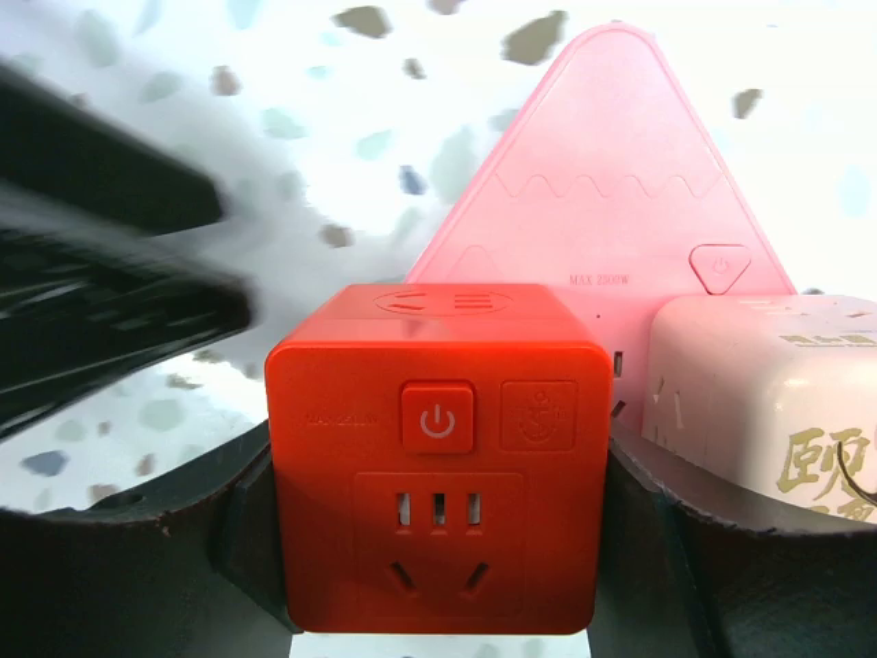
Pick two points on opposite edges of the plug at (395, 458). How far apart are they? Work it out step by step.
Real size ~ 5.7 cm
Endpoints: (273, 457), (605, 460)
Size in the image = sqrt((605 - 273)**2 + (460 - 457)**2) = 332 px
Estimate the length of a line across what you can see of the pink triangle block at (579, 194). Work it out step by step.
Real size ~ 7.1 cm
Endpoints: (501, 140), (721, 292)
Size in the image = sqrt((721 - 501)**2 + (292 - 140)**2) = 267 px
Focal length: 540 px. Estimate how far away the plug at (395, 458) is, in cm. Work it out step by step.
Distance = focal length * real size / size in the image = 540 * 5.7 / 332 = 9.3 cm
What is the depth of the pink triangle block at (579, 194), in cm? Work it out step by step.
Distance = focal length * real size / size in the image = 540 * 7.1 / 267 = 14.4 cm
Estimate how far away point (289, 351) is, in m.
0.088
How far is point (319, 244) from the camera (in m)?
0.185
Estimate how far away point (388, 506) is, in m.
0.094
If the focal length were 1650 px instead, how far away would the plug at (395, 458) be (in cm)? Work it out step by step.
Distance = focal length * real size / size in the image = 1650 * 5.7 / 332 = 28.3 cm
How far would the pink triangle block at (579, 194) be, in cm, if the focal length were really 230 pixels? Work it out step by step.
Distance = focal length * real size / size in the image = 230 * 7.1 / 267 = 6.1 cm
